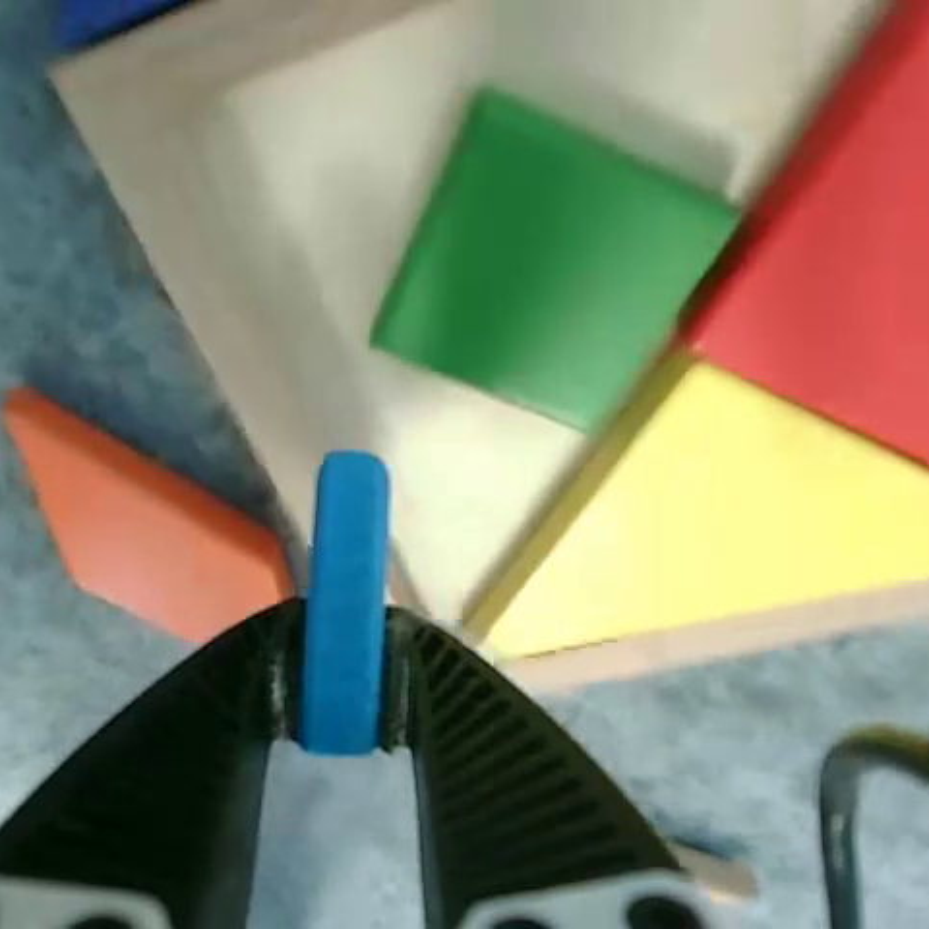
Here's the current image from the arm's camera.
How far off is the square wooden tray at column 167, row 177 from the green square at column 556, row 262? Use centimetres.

5.3

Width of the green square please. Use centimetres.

3.7

